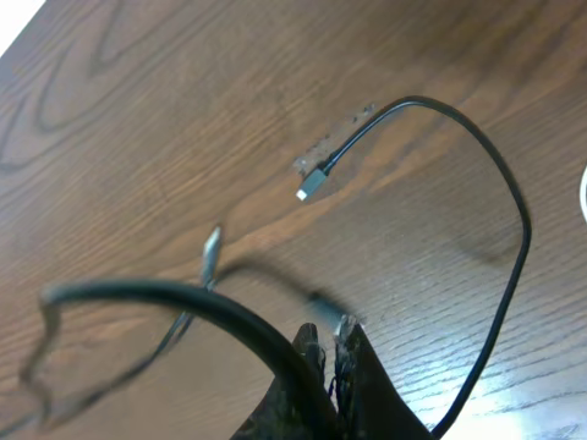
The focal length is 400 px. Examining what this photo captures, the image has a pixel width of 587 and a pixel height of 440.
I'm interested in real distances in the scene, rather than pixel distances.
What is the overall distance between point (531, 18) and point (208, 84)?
9.47 inches

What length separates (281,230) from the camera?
31.0cm

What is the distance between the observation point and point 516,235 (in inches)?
9.11

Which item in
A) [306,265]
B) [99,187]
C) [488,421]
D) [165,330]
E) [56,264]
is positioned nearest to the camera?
[488,421]

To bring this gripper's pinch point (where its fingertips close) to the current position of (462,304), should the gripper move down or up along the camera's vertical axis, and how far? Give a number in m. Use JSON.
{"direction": "down", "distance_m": 0.020}

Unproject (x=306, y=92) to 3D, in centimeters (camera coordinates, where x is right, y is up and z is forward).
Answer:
(1.0, 9.5, 29.5)

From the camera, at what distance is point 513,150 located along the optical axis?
23.0cm

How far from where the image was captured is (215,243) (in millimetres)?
341

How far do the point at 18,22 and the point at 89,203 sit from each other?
215mm

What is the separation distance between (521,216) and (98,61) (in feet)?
1.314

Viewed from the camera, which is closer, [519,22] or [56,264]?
[519,22]

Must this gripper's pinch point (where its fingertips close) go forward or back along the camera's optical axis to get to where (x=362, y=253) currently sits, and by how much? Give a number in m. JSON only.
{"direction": "forward", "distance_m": 0.185}

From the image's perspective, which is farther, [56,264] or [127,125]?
[56,264]

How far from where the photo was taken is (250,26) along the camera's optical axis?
316 millimetres

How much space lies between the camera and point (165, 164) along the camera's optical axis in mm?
365

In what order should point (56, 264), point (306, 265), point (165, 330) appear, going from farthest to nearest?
point (56, 264)
point (165, 330)
point (306, 265)

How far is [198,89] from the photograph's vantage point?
34.3cm

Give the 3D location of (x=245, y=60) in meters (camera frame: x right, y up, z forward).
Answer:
(-0.038, 0.128, 0.320)

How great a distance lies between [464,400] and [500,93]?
7.73 inches

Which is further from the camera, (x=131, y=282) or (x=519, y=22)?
(x=131, y=282)

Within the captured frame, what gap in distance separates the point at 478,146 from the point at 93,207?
362 millimetres

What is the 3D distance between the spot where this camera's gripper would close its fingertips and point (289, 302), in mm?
217

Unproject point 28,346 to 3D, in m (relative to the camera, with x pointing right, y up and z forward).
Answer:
(-0.304, -0.146, 0.477)

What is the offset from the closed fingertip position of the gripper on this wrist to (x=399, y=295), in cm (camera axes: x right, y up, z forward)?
(6.6, -1.7, 17.3)

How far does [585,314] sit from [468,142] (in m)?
0.121

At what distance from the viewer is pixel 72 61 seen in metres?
0.419

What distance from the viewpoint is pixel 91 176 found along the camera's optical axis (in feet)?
1.354
